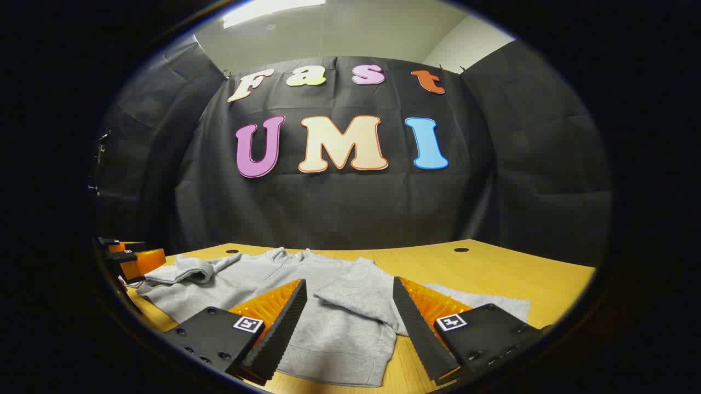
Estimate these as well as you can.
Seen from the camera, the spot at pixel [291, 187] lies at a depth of 71.7 cm.
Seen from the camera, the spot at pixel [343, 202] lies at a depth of 72.3 cm.
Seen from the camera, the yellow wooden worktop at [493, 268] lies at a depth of 32.6 cm.
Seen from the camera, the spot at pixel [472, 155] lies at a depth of 73.5 cm.
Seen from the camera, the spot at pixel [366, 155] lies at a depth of 72.4 cm.
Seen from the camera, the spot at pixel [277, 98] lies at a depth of 71.2 cm.
